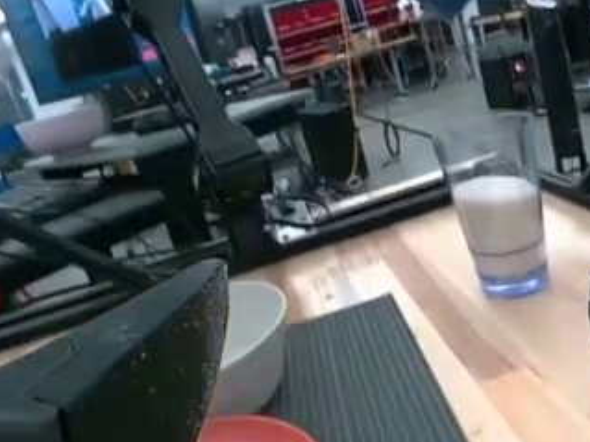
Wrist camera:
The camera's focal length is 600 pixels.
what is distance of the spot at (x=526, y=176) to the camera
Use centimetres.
Maybe 48.2 centimetres.

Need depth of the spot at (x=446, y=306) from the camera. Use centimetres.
Approximately 53.4 centimetres.

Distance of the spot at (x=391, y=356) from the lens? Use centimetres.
Depth: 48.4 centimetres.

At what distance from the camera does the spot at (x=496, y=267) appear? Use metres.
Somewhere near 0.503 metres.

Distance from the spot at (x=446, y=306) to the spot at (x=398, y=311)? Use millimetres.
Estimated: 45 millimetres.

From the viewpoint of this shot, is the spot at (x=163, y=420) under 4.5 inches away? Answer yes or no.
yes

